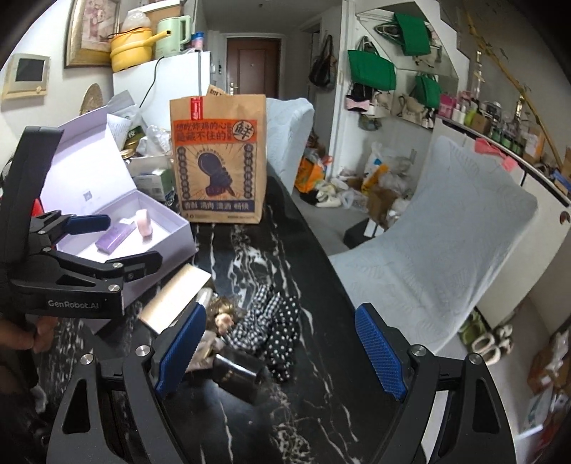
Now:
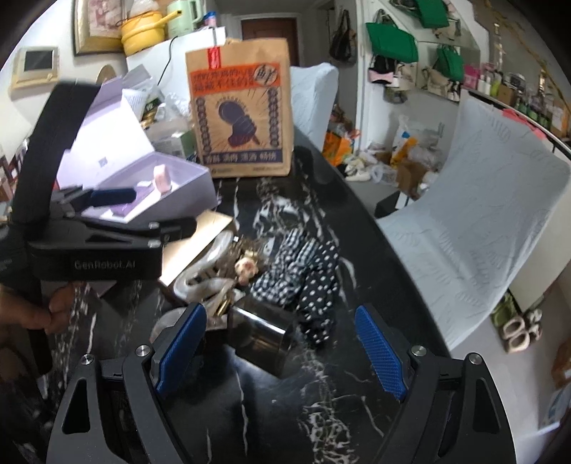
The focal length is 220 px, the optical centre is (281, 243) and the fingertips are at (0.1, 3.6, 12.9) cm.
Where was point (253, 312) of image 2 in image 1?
[231, 356]
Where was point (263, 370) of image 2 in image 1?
[240, 399]
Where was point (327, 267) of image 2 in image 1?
[289, 320]
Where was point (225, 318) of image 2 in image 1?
[209, 360]
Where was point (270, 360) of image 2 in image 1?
[246, 390]
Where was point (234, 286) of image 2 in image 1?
[215, 336]
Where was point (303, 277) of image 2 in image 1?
[269, 328]
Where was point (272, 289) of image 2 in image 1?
[245, 339]
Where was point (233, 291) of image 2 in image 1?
[215, 341]
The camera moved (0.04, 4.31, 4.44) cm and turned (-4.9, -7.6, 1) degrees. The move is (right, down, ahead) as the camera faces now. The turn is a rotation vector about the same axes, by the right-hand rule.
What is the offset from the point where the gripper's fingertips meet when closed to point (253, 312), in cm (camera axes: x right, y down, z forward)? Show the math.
Match in image 1: (231, 356)
Lens distortion: too large to triangulate
Depth by eye ≈ 14.2 cm
Right of the camera = (x − centre x) × depth / focal length = (253 − 281) × 14.2 / 220 = -1.8 cm
Down from the camera = (y − centre y) × depth / focal length = (312 − 243) × 14.2 / 220 = 4.5 cm
Offset = (right, down, depth) − fingertips = (-1.8, 4.5, 14.2) − (0.1, 3.6, 12.9) = (-1.9, 0.9, 1.3) cm
Between the fingers? maybe
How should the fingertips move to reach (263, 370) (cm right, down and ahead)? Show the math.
Match in image 1: (240, 399)
Lens distortion: too large to triangulate
Depth by eye ≈ 15.2 cm
Right of the camera ≈ -1.4 cm
Down from the camera ≈ 10.0 cm
Offset = (right, down, depth) − fingertips = (-1.4, 10.0, 15.2) − (0.1, 3.6, 12.9) = (-1.5, 6.4, 2.3) cm
Between the fingers? no
